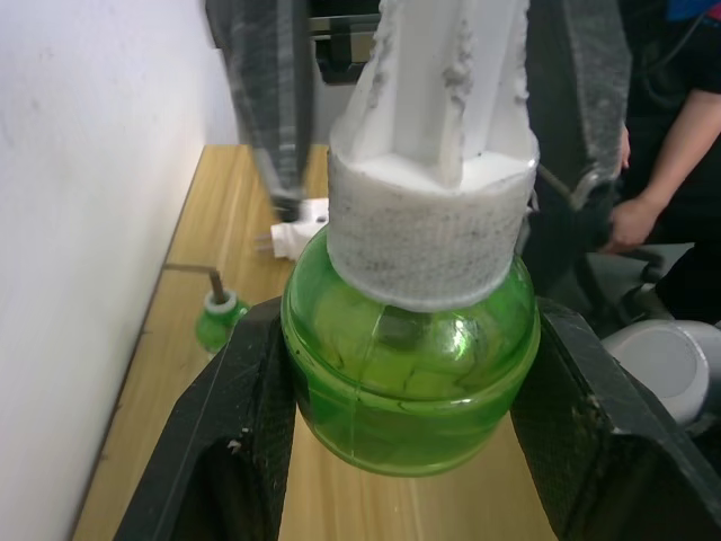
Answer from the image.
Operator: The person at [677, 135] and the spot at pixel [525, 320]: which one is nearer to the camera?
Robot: The spot at pixel [525, 320]
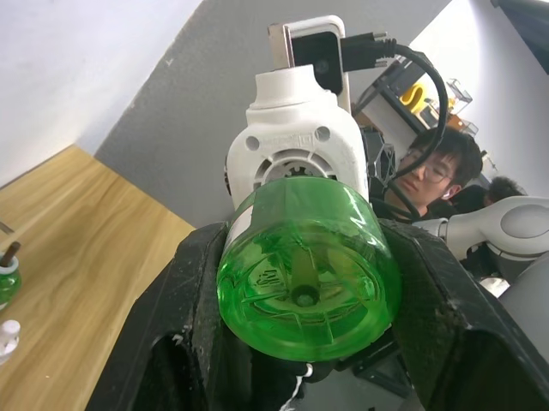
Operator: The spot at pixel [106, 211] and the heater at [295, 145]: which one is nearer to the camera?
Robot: The heater at [295, 145]
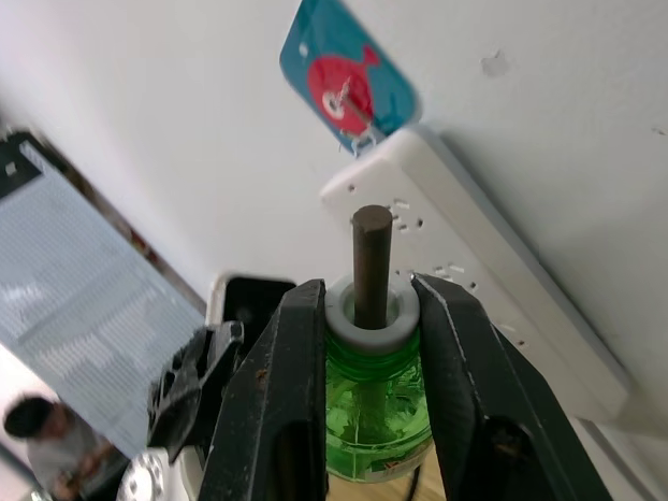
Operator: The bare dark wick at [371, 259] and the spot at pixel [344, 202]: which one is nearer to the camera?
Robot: The bare dark wick at [371, 259]
